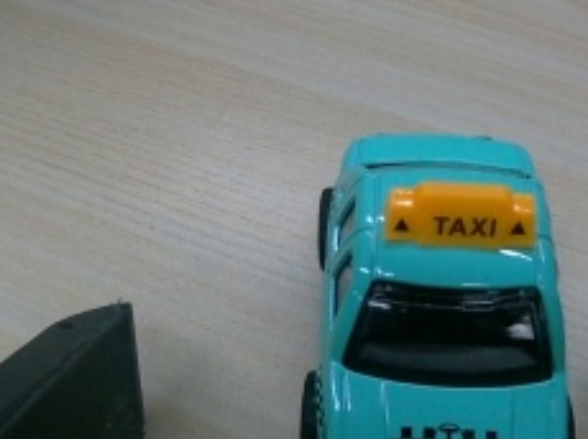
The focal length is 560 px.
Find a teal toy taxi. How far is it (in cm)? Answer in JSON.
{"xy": [438, 419], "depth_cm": 7.5}
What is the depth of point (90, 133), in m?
0.131
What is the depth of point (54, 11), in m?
0.153
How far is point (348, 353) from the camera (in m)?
0.077
